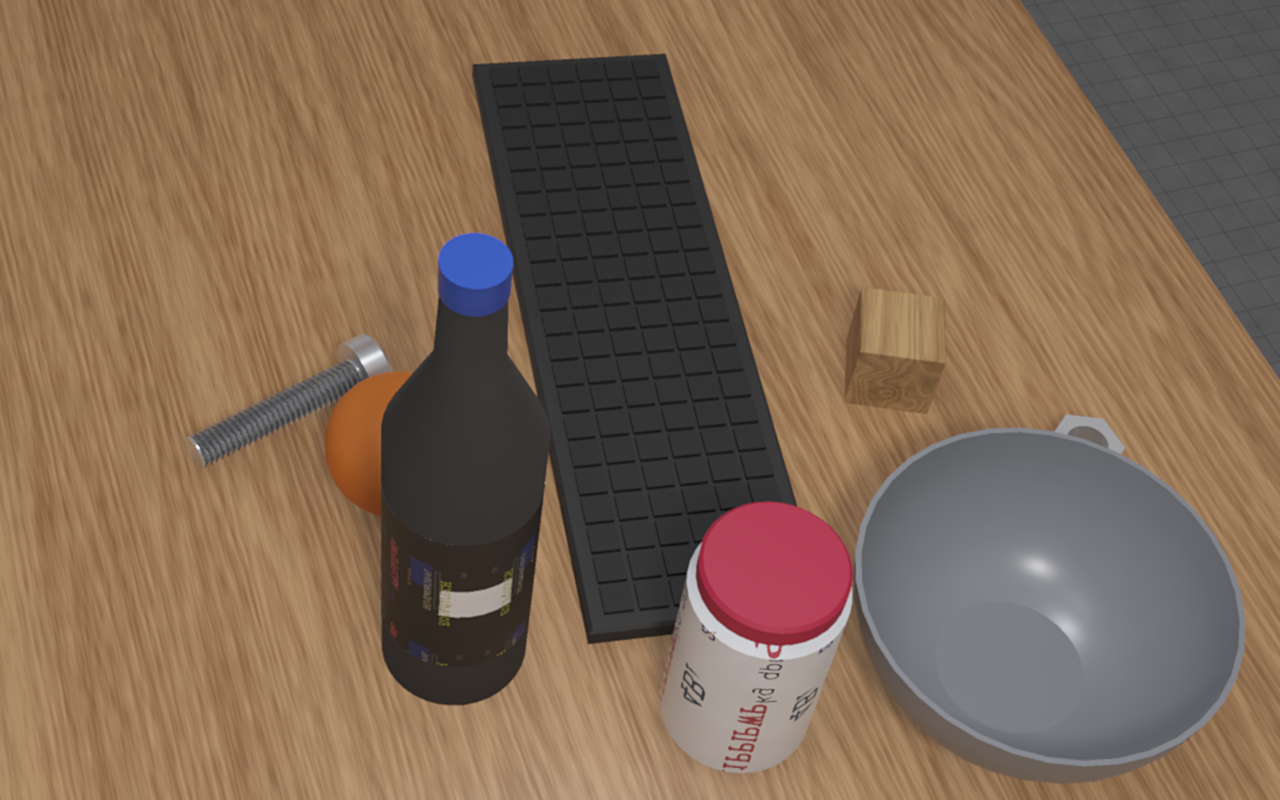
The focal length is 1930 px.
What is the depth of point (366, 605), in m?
1.02
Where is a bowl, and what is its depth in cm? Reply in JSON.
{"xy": [1045, 605], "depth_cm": 105.7}
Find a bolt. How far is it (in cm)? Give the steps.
Pixel: (290, 402)
Edge pixels: (191, 455), (382, 349)
Apparent size = sqrt((382 - 191)^2 + (455 - 349)^2) = 218 px
Real size ≈ 12.0 cm
Depth = focal length * real size / apparent size = 1930 * 12.0 / 218 = 106.2 cm
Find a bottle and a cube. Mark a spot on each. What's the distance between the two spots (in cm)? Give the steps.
Bottle: at (462, 492), depth ≈ 83.9 cm
Cube: at (895, 350), depth ≈ 110.0 cm
Gap in the image plane ≈ 23.4 cm
Depth gap = 110.0 - 83.9 = 26.1 cm
Straight-line distance = sqrt(gap in the image plane^2 + depth gap^2) = sqrt(23.4^2 + 26.1^2) = 35.1 cm
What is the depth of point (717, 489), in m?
1.07
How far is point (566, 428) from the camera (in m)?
1.08
